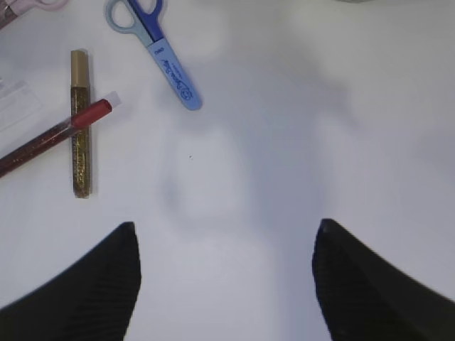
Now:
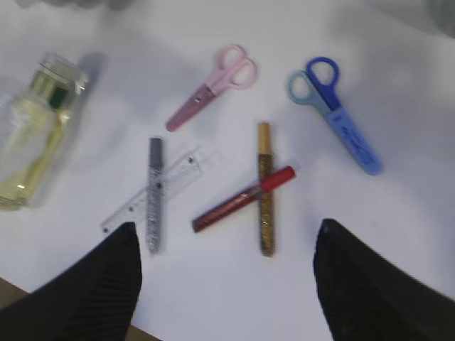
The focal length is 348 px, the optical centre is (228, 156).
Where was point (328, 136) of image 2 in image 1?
[150, 70]
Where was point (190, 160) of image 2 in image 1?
out of view
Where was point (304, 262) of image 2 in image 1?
[124, 202]
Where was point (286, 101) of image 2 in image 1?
[106, 29]
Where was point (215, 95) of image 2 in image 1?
[17, 14]
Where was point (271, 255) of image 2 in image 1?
[86, 196]
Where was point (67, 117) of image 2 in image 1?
out of view
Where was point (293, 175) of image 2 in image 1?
[109, 110]
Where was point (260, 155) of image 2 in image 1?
[73, 88]
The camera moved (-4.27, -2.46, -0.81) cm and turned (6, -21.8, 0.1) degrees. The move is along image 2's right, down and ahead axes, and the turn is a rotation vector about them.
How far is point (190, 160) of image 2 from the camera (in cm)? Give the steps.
Same point in image 1: out of view, so can't triangulate
Depth ≈ 39.2 cm
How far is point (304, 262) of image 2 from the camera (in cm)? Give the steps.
Same point in image 1: (124, 202)
Lens distortion: small
With the camera's turn undone = (124, 202) rotated by (-6, 21.8, -0.1) degrees = (259, 238)
Disparity in x = 259 - 304 = -45 px
Pixels from centre = 259 - 228 = 31 px
Depth = (focal length × move right - pixels from centre × move ahead) / disparity = (348 × (-4.27) - 31 × (-0.81)) / (-45) = (-1485.96 - (-25.11)) / (-45) = -1460.85 / (-45) = 32.5 cm
